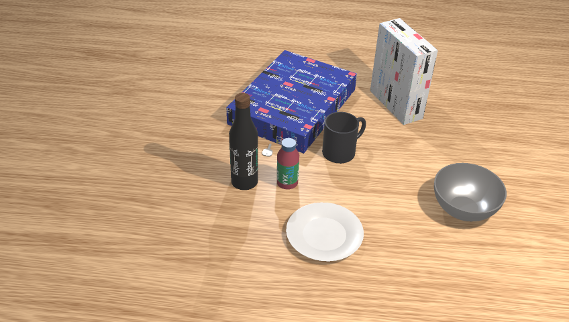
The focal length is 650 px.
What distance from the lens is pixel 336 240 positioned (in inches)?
51.54

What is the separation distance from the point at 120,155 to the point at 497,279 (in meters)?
0.858

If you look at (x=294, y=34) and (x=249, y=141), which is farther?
(x=294, y=34)

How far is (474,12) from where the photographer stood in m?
2.005

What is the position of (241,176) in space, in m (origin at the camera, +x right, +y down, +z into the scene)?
(-0.093, 0.034, 1.386)

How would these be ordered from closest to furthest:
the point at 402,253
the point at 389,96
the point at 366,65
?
1. the point at 402,253
2. the point at 389,96
3. the point at 366,65

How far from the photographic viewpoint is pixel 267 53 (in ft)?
5.942

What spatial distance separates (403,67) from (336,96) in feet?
0.581

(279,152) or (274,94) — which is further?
(274,94)

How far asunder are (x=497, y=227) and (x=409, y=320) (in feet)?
1.043

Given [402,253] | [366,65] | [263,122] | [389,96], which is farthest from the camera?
[366,65]

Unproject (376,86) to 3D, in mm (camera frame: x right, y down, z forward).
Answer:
(235, -190, 1657)

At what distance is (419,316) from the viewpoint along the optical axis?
118.6 centimetres

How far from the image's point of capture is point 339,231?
1328 millimetres

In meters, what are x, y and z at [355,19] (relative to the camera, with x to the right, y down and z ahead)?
(0.214, -0.428, 1.956)

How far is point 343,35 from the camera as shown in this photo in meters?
1.890

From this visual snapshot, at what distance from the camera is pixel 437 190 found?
4.394 feet

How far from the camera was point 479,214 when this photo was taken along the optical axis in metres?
1.297

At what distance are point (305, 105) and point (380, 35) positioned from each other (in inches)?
9.84

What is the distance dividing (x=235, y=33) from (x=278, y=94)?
387mm

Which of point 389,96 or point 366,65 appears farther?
point 366,65

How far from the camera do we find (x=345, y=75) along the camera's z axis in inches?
64.90

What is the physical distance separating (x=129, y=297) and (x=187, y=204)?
25.3 centimetres
